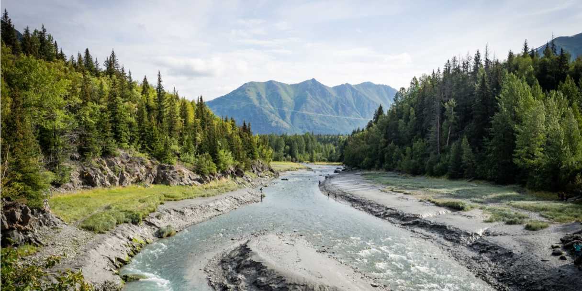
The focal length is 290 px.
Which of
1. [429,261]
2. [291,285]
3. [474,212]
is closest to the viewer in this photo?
[291,285]

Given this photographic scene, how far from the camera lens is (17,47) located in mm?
72188

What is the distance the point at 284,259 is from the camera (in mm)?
24625

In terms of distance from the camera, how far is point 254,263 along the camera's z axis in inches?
929

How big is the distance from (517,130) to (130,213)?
66.1 m

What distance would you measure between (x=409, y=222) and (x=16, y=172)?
136 feet

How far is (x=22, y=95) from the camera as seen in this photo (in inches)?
1566

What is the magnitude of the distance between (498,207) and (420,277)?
24.4 meters

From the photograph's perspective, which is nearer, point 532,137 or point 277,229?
point 277,229

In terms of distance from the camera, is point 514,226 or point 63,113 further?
point 63,113

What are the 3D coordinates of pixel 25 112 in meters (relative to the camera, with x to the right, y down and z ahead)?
(-32.95, -4.12, 36.28)

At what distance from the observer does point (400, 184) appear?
69.1 meters

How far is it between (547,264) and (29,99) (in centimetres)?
6038

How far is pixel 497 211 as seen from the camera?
3703cm

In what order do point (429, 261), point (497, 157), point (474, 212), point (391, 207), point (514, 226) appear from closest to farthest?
1. point (429, 261)
2. point (514, 226)
3. point (474, 212)
4. point (391, 207)
5. point (497, 157)

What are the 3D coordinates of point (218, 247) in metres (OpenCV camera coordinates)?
(-7.73, 10.77, 31.00)

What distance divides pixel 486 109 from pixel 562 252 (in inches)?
2570

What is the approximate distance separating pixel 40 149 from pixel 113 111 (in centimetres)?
2128

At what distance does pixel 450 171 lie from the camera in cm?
7500

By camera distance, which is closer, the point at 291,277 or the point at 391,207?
the point at 291,277

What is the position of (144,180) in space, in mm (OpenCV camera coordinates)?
(-28485, 6760, 57031)

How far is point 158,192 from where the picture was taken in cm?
5116

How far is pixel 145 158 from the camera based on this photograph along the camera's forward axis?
6078cm
